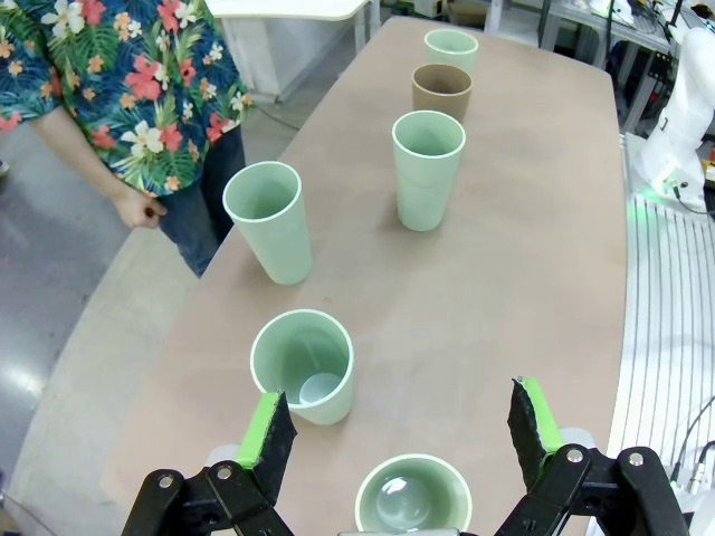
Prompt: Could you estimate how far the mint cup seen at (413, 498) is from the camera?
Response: That's 39 centimetres.

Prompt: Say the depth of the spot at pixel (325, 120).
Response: Around 73 centimetres.

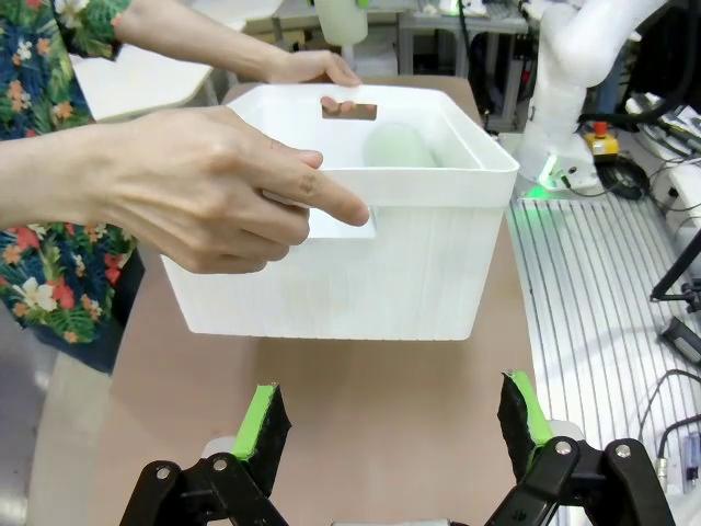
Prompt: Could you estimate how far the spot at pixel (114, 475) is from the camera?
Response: That's 43 centimetres.

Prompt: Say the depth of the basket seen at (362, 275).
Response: Around 30 centimetres.

